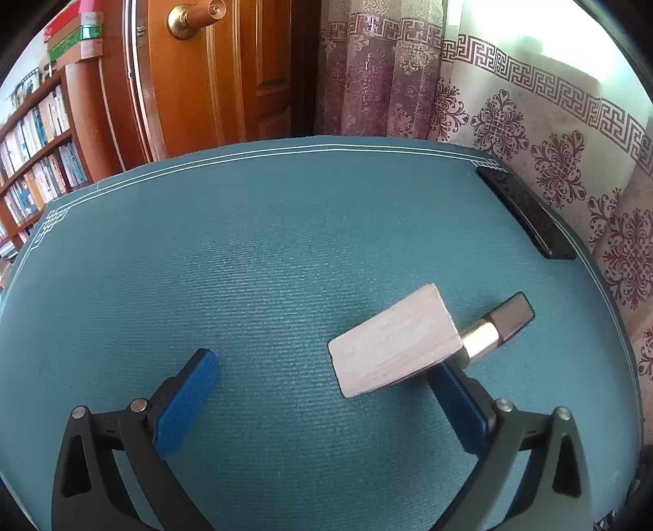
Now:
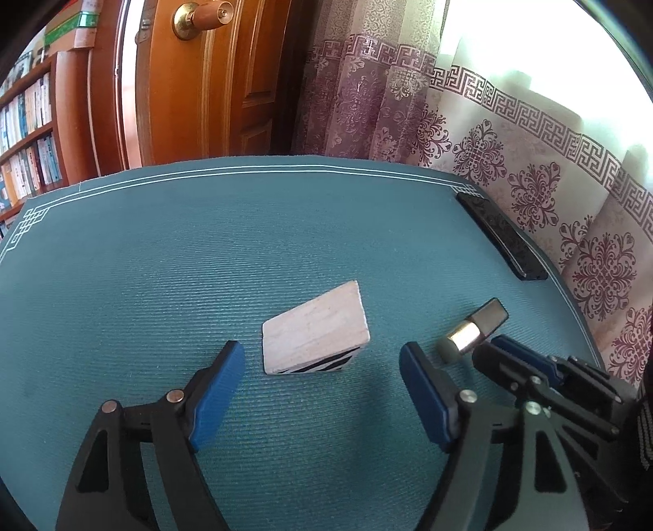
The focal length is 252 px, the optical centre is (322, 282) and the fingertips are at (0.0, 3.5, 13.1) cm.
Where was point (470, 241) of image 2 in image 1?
[493, 220]
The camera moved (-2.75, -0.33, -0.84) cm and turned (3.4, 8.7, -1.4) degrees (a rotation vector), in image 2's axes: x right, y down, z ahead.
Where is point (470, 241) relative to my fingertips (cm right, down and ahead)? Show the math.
Match in image 1: (493, 220)
Lens distortion: too large to triangulate
Depth by eye ≈ 25.3 cm
Right of the camera ≈ 17.2 cm
Down from the camera ≈ -4.8 cm
From the fingertips = (right, down, depth) - fingertips = (17.2, -4.8, 25.3) - (0.0, 3.5, 13.1) = (17.2, -8.3, 12.2) cm
Between the fingers? no
